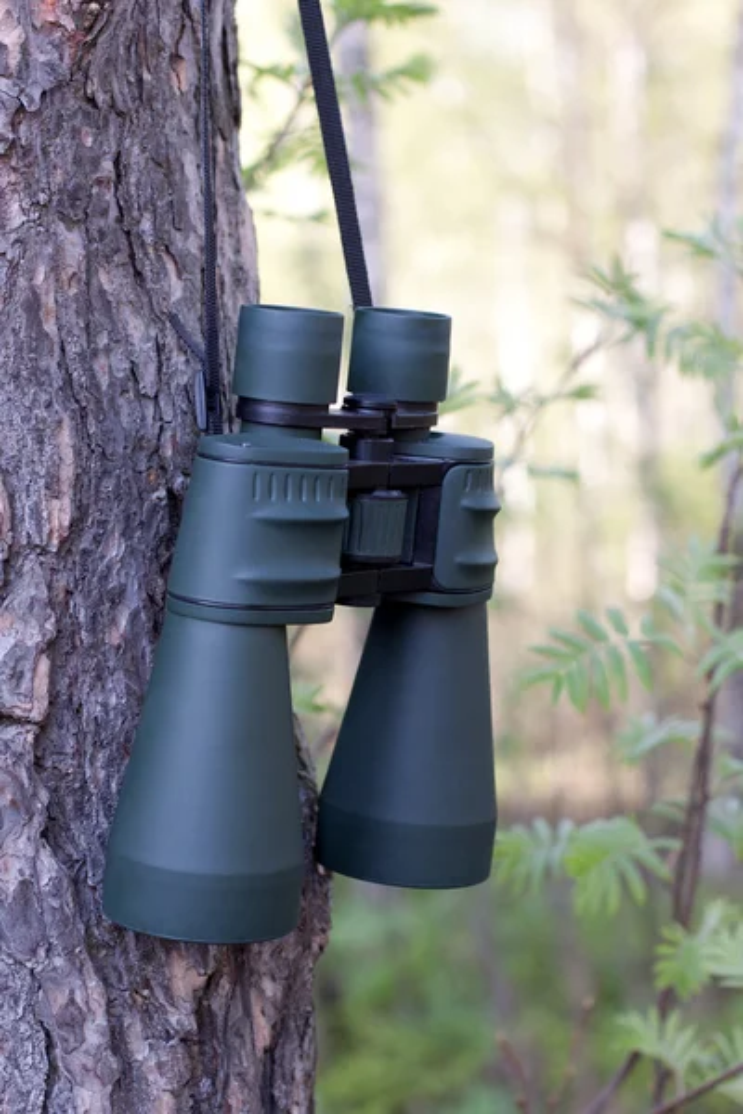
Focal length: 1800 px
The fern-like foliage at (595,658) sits 97.6cm from the camera.
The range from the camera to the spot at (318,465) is 71.2cm.
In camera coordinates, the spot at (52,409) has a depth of 72.1cm.
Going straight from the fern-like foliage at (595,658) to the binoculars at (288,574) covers 31.4cm.
